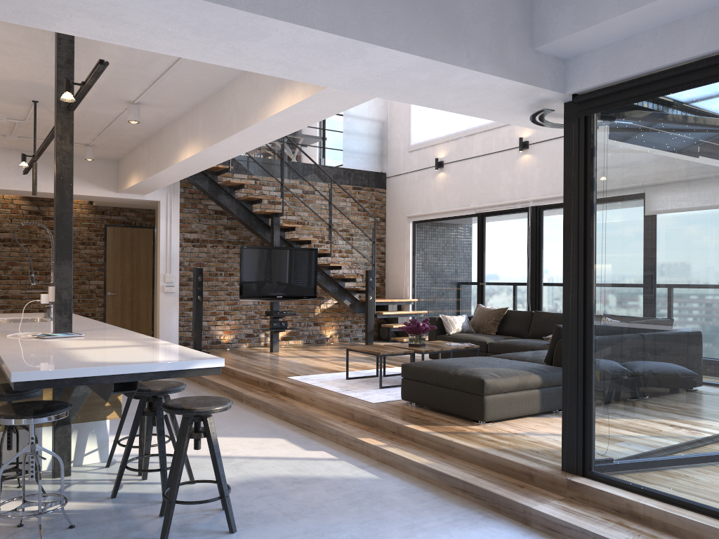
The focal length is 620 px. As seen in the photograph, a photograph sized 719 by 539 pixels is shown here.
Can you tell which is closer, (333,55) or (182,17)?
(182,17)

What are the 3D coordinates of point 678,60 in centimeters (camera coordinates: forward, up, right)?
(280, 98, 143)

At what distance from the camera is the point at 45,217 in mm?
9627

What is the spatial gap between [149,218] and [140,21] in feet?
27.9

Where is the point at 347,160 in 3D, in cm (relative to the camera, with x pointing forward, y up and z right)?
(1050, 200, -20)

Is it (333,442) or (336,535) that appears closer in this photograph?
(336,535)

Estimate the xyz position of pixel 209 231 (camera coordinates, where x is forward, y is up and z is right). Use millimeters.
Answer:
(9240, 710, -2225)

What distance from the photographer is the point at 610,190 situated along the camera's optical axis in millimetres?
3267

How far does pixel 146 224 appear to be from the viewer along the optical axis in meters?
10.5

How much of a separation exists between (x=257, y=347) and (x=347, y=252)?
203 cm

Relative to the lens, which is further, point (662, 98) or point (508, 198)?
point (508, 198)

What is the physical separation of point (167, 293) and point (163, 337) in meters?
0.62

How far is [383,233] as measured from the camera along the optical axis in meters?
11.0

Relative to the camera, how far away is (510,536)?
3.06 metres

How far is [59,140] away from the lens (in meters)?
3.91

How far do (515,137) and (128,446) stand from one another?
667 centimetres

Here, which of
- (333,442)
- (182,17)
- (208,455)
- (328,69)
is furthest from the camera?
(333,442)

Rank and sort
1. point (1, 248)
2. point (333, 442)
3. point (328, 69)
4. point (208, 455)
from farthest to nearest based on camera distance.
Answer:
point (1, 248) → point (333, 442) → point (208, 455) → point (328, 69)

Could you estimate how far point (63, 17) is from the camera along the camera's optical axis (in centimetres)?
238

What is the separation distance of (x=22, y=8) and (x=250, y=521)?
2.53 metres

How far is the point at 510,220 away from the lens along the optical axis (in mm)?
8671

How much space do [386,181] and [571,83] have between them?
7790 millimetres

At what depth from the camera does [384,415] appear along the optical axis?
15.9 feet
